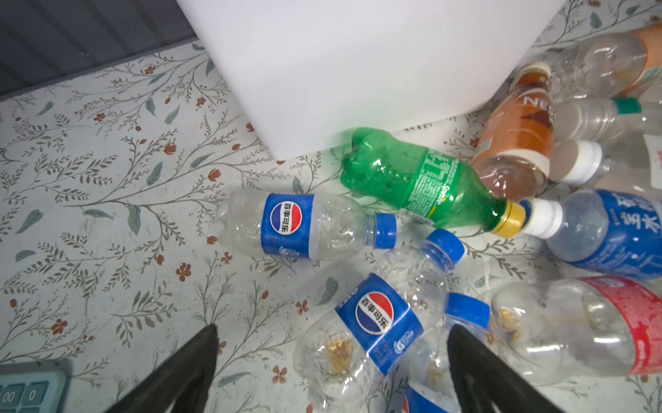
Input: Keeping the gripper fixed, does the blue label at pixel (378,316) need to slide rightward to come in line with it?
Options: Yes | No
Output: No
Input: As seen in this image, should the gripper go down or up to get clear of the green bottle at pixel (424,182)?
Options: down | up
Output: down
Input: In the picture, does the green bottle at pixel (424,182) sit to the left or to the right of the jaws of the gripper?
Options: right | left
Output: right
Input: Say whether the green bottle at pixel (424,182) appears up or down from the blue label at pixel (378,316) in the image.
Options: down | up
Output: up
